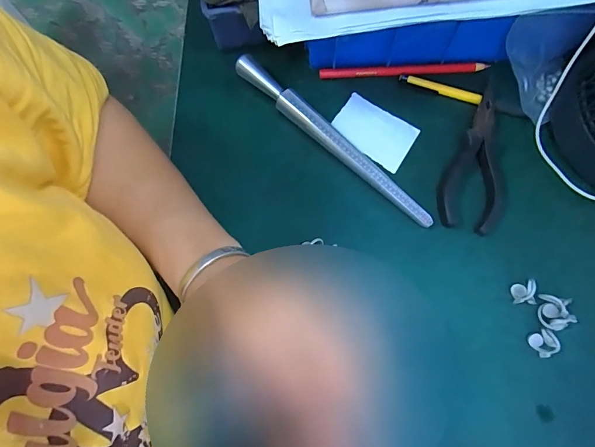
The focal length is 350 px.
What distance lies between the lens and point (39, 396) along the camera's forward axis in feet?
0.504

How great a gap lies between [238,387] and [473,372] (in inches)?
7.41

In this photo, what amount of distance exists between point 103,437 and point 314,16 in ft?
0.989

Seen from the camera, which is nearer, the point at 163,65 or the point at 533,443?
the point at 533,443

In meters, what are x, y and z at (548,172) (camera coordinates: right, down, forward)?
(0.234, -0.048, 0.330)

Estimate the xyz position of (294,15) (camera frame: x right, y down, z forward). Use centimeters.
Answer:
(-0.2, -16.1, 27.4)

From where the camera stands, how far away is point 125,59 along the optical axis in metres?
1.322

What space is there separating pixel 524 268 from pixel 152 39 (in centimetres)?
144.8

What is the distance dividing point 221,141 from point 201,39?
0.116m

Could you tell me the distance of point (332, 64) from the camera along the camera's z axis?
0.358 metres

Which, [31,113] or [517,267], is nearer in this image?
[31,113]

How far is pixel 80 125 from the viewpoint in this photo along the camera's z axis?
220mm

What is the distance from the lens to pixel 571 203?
0.322 metres

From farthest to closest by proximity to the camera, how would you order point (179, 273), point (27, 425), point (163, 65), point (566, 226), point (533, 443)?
point (163, 65), point (566, 226), point (533, 443), point (179, 273), point (27, 425)

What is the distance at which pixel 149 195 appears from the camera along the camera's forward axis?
246mm

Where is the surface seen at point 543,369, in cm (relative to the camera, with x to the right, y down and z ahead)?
(19.7, 11.7, 28.5)

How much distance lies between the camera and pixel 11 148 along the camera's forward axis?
0.160 m

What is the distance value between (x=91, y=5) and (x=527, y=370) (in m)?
1.770

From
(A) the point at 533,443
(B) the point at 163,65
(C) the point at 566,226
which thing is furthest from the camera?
(B) the point at 163,65

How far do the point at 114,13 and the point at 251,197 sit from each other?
1.453m

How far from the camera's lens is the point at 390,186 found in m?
0.318

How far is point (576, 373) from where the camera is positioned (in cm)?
28.3

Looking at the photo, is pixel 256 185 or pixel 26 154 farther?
pixel 256 185
